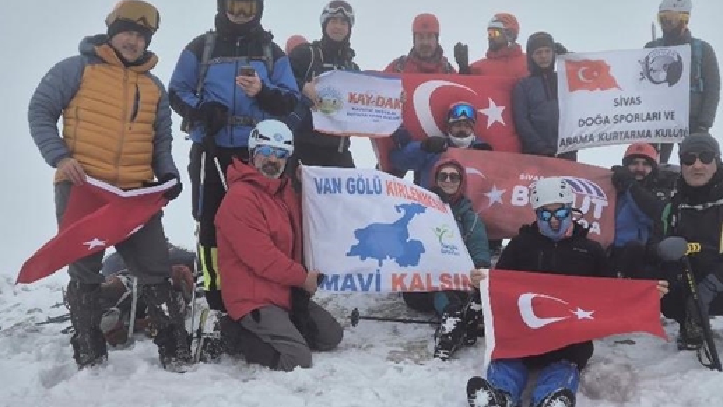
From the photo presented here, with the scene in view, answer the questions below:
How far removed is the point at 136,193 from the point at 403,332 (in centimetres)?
298

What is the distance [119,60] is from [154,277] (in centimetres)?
184

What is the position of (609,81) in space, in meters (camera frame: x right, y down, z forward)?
(3.14, -1.54, 8.97)

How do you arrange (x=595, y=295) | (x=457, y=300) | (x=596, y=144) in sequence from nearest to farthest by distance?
(x=595, y=295) → (x=457, y=300) → (x=596, y=144)

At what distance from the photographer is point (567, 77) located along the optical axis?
898 cm

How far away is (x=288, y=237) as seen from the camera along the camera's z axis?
6.71 m

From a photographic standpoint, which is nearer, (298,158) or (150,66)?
(150,66)

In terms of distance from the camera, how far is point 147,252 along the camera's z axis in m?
6.24

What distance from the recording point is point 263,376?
18.9 ft

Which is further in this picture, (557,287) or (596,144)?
(596,144)

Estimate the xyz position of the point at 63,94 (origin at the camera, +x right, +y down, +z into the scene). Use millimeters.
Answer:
(-2411, -886, 5969)

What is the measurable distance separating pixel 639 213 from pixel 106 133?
218 inches

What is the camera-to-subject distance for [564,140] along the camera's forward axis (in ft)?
29.6

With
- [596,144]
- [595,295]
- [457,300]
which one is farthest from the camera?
[596,144]

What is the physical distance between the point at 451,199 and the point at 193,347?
3030 mm

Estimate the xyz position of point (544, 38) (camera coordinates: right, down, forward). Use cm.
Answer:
(225, -203, 874)

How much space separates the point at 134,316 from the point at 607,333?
4.30 metres

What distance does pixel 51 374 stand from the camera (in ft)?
19.4

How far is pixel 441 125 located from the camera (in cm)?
904

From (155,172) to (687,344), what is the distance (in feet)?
16.2

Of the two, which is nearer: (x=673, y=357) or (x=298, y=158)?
(x=673, y=357)

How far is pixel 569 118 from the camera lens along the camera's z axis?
8977mm

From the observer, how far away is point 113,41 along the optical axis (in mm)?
6043
